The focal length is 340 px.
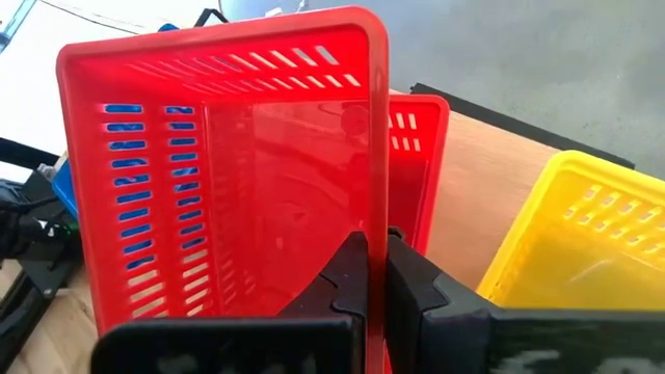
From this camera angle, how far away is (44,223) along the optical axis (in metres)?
0.482

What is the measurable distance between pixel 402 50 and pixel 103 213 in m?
1.567

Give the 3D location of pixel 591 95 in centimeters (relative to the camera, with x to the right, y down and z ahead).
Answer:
(92.5, -33.6, 120.1)

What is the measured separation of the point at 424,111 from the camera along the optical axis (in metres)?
0.184

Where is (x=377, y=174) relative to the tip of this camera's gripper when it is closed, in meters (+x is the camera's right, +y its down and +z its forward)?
(0.000, -0.022, -0.026)

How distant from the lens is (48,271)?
494 mm

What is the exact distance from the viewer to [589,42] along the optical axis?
49.57 inches

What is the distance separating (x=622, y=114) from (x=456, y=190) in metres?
1.336

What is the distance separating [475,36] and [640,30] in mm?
559

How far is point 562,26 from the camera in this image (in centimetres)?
130.9

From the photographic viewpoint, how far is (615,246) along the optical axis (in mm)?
163

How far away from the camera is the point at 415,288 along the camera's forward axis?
6.8 cm

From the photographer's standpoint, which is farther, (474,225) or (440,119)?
(474,225)

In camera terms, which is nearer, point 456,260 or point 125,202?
point 125,202

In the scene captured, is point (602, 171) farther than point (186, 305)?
No

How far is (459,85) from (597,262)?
4.411 feet

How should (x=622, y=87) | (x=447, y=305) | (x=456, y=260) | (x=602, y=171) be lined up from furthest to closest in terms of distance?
(x=622, y=87) → (x=456, y=260) → (x=602, y=171) → (x=447, y=305)

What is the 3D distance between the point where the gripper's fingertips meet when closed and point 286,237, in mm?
76

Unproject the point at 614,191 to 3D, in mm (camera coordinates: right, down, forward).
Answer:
(110, 2, 131)

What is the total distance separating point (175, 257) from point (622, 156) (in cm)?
141.6

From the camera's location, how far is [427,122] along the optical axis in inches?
7.42

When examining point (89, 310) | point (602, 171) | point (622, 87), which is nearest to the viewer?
point (602, 171)

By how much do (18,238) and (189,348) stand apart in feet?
1.951

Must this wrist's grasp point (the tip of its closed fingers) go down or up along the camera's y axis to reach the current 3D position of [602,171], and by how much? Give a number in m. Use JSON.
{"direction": "up", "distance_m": 0.025}

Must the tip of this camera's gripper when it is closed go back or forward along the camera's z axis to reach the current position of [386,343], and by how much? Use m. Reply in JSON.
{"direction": "back", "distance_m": 0.023}

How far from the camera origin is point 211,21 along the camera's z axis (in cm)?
30.2

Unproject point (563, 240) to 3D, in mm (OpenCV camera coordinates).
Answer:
(118, 27, 172)
